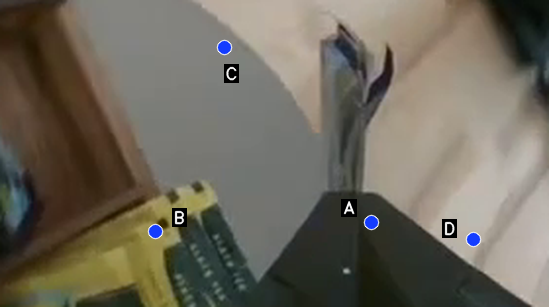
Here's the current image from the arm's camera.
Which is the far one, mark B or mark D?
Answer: mark D
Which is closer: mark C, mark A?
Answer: mark A
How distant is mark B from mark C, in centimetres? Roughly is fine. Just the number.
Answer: 14
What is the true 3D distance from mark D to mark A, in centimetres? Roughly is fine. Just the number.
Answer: 39
